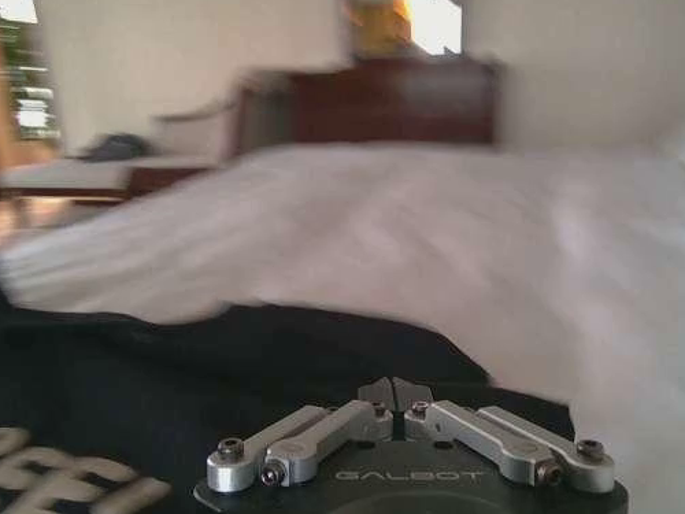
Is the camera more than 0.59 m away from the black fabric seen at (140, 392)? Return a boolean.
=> false
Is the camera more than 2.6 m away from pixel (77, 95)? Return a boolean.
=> true
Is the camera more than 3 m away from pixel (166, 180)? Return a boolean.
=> false
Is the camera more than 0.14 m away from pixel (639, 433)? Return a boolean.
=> true
